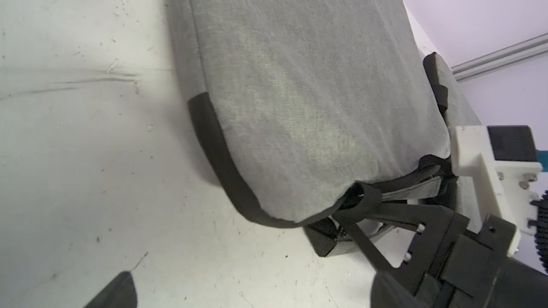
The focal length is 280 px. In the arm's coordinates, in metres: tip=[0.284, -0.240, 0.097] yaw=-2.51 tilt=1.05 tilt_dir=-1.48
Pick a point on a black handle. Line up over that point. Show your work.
Black handle: pixel (360, 197)
Going straight down, the gripper lands at: (160, 273)
Gap right in the image: about 0.127 m
Gap up in the image: about 0.043 m
Image right, in the arm's axes = (cos(yaw), sin(yaw)) = (cos(-2.51), sin(-2.51)) = (-0.807, -0.590)
Image up, in the arm's axes = (-sin(yaw), cos(yaw)) = (0.590, -0.807)
Move = gap right * image right + gap up * image up = 0.127 * (-0.807, -0.590) + 0.043 * (0.590, -0.807) = (-0.077, -0.110) m
Goal = tip + move = (0.284, -0.240) + (-0.077, -0.110) = (0.207, -0.350) m
Distance to move = sqrt((-0.077)^2 + (-0.110)^2) = 0.134 m
Lined up before the move (within 0.02 m)? 0.134 >= 0.02, so no
